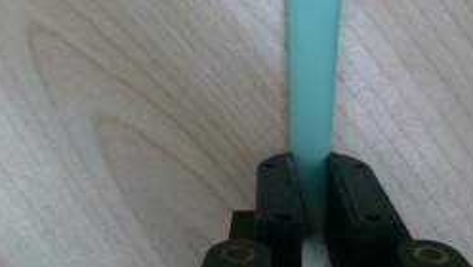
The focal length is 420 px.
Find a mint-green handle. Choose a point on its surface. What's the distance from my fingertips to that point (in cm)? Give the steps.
Where the fingertips would meet: pixel (308, 193), depth ~ 11.2 cm
Mint-green handle: pixel (308, 33), depth ~ 8.5 cm
Forward = object depth - fingertip depth = 8.5 - 11.2 = -2.7 cm
Right of the fingertips ~ -0.2 cm
Down from the fingertips ~ -3.5 cm
Distance = sqrt(forward**2 + right**2 + down**2) = sqrt((-2.7)**2 + (-0.2)**2 + (-3.5)**2) = 4.4 cm
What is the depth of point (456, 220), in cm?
11.2
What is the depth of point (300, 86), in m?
0.092
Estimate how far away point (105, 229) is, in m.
0.114
